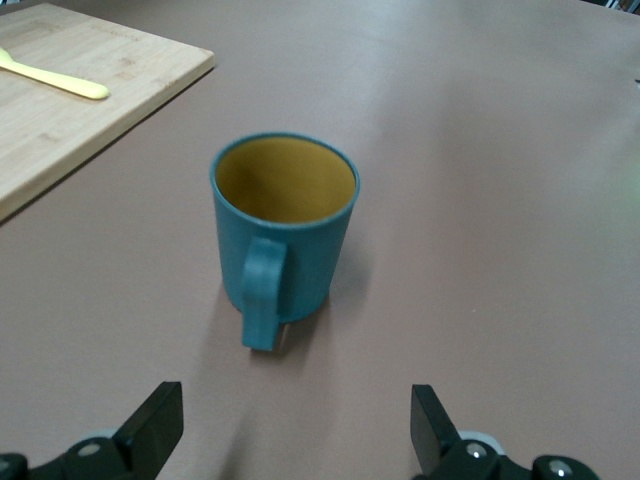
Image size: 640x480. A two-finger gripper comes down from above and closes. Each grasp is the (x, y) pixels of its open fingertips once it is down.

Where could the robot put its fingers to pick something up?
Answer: [[202, 215], [358, 227]]

